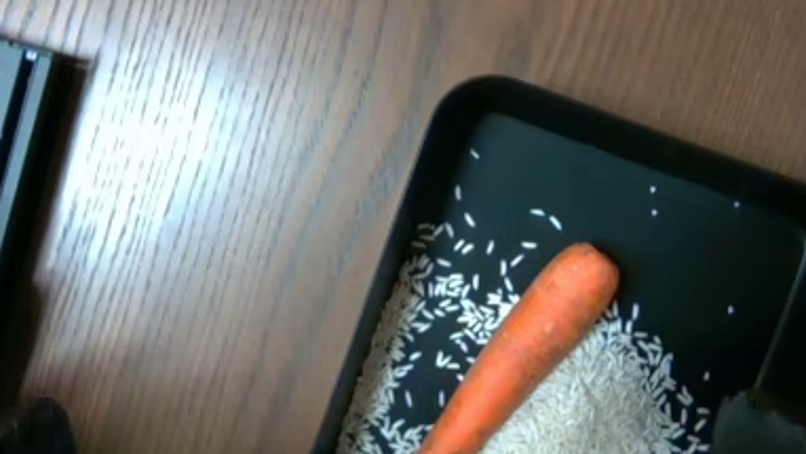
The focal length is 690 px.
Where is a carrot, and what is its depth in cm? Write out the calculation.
Pixel: (551, 317)
Edge pixels: (479, 355), (528, 395)
Size in pixels = sqrt((528 - 479)**2 + (395 - 355)**2) = 63 px
Physical size ~ 2.6 cm
Depth = focal length * physical size / size in pixels = 690 * 2.6 / 63 = 28.5 cm
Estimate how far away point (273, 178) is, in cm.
30.7
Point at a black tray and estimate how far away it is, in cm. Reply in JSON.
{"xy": [754, 258], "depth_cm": 29.8}
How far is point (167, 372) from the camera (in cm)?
31.4
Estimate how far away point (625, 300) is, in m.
0.300
